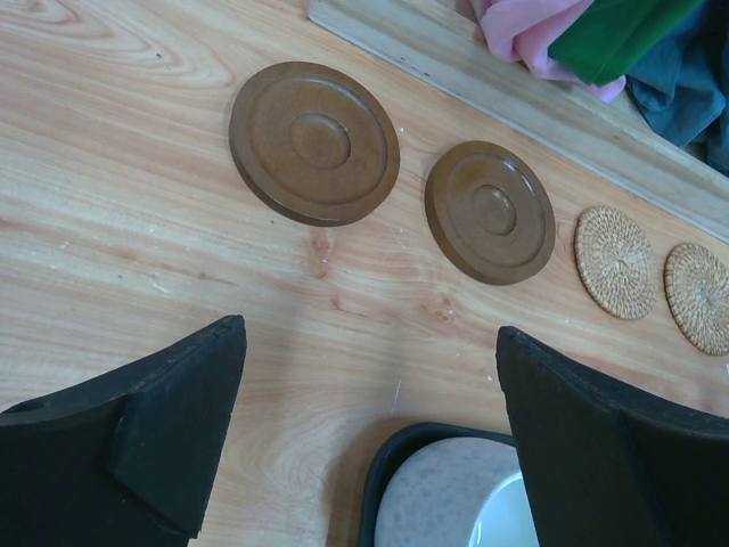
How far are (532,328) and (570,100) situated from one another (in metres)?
0.172

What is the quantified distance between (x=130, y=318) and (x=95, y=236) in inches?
1.77

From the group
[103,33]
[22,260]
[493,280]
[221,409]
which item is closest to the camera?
[221,409]

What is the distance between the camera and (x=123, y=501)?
0.078 m

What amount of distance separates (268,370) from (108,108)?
166 millimetres

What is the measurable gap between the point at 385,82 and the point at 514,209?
0.437ft

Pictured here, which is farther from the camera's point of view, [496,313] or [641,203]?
[641,203]

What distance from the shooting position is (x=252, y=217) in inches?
10.11

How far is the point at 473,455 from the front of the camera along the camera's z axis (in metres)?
0.207

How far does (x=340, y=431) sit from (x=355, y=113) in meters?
0.200

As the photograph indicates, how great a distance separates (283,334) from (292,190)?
0.084 m

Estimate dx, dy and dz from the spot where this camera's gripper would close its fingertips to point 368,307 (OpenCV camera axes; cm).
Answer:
(-0.1, 0.0, 12.3)

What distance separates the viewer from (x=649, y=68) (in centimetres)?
41.1

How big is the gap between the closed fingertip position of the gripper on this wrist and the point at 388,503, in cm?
11.3

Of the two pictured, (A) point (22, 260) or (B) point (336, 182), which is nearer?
(A) point (22, 260)

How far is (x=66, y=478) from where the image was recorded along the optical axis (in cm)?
6.3

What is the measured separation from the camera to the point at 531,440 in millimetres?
115

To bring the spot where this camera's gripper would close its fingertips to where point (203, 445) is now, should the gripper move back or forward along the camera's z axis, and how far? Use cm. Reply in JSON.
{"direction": "back", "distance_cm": 3.6}

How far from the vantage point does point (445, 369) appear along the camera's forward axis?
0.930ft

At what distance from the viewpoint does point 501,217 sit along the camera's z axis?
0.328 m

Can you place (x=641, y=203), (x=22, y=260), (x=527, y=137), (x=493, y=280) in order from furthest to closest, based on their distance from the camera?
(x=641, y=203) → (x=527, y=137) → (x=493, y=280) → (x=22, y=260)

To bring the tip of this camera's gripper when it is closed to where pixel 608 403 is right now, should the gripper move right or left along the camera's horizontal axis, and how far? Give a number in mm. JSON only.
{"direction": "right", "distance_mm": 45}

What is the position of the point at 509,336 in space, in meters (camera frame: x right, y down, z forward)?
(0.042, 0.018, 0.134)

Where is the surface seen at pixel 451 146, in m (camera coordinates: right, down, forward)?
(0.060, -0.099, 0.334)

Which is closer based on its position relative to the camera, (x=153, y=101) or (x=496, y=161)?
(x=153, y=101)

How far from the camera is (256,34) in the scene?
28.8cm

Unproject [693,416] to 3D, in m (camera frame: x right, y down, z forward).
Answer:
(0.056, 0.024, 0.077)
